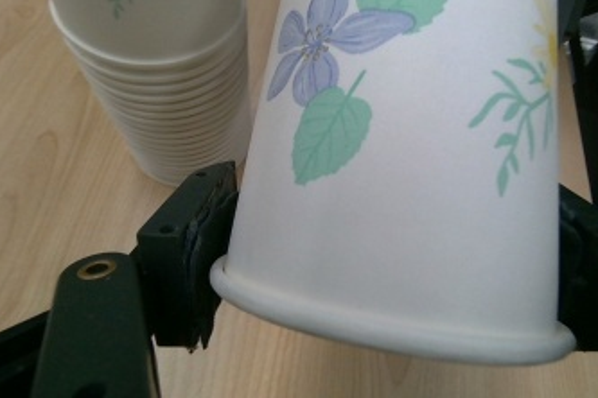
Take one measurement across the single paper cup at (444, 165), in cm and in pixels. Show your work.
Physical size ~ 5.7 cm
Endpoints: (248, 165), (557, 165)
Size in pixels = 557 - 248 = 309 px
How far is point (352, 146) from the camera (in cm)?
6.3
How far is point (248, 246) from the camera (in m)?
0.072
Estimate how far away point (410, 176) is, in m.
0.061
